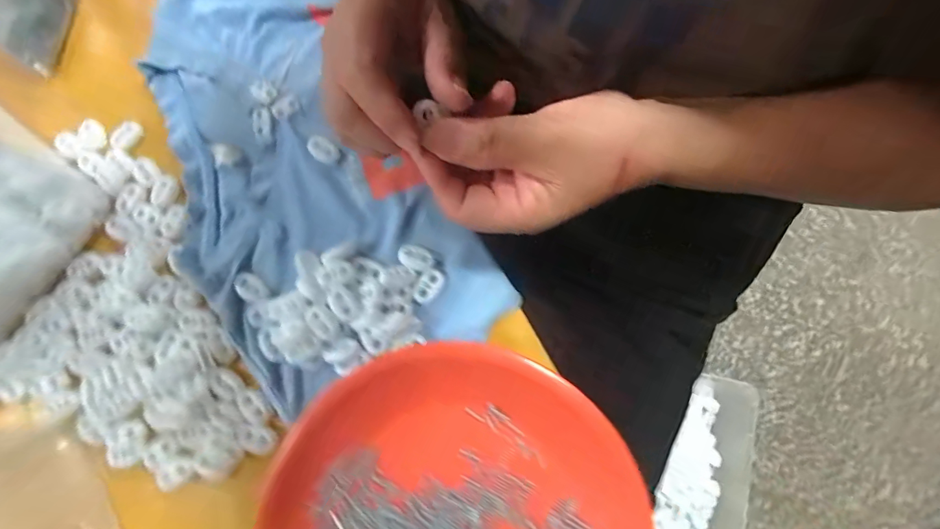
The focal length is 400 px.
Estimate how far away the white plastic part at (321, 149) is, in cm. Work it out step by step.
Edges: (308, 139), (337, 162)
Actual span ~ 2.4 cm
Apparent span = sqrt((337 - 308)**2 + (162 - 139)**2) = 37 px
Depth = focal length * actual span / apparent span = 400 * 2.4 / 37 = 25.9 cm
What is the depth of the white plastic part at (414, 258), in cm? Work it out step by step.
Edges: (397, 252), (435, 263)
Actual span ~ 2.4 cm
Apparent span = sqrt((435 - 397)**2 + (263 - 252)**2) = 40 px
Depth = focal length * actual span / apparent span = 400 * 2.4 / 40 = 24.0 cm
